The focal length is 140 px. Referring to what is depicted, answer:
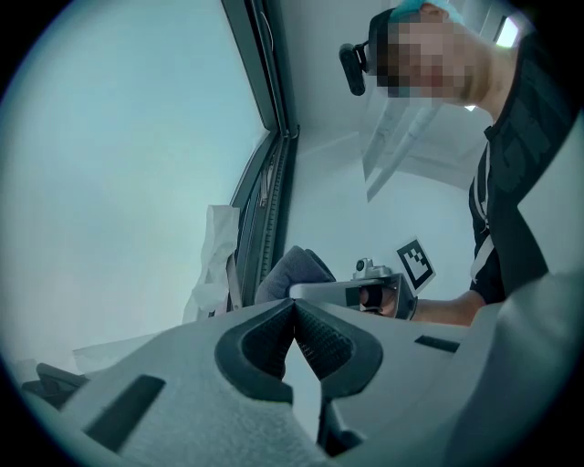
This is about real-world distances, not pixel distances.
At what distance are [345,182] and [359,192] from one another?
0.058 meters

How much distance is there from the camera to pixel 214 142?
0.263 meters

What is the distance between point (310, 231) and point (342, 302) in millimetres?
297

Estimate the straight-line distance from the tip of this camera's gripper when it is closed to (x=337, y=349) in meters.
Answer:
0.056

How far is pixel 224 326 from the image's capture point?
2.44 inches

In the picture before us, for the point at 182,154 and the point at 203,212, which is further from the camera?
the point at 203,212

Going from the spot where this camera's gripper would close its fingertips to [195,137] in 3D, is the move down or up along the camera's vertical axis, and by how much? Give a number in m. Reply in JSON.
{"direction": "up", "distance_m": 0.241}

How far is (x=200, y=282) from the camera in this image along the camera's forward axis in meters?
0.288

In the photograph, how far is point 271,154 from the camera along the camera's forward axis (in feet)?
1.519

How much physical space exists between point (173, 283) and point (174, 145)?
27.5 cm

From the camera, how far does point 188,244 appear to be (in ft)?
0.872

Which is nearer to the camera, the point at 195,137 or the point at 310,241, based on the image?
the point at 195,137

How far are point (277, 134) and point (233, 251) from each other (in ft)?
1.532

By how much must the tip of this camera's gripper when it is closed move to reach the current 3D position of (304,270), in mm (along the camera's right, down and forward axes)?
(8, -7, 50)

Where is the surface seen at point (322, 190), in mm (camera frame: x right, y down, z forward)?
(108, -140, 447)

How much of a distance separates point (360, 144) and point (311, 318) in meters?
0.646

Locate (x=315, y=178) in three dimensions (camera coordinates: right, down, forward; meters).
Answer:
(0.087, -0.189, 0.464)

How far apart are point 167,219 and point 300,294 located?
26.6 cm

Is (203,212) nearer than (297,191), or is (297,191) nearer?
(203,212)

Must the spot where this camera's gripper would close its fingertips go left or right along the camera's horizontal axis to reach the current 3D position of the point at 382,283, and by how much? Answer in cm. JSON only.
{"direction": "right", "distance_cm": 10.0}

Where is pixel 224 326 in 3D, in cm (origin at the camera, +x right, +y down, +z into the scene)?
(-3.6, 5.2, 6.3)

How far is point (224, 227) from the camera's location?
0.333 metres

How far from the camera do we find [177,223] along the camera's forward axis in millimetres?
230

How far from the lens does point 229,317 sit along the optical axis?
0.072 metres

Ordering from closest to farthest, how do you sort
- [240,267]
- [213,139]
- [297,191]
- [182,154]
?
[182,154] → [213,139] → [240,267] → [297,191]

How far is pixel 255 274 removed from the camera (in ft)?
1.229

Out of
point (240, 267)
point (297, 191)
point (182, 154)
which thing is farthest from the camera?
point (297, 191)
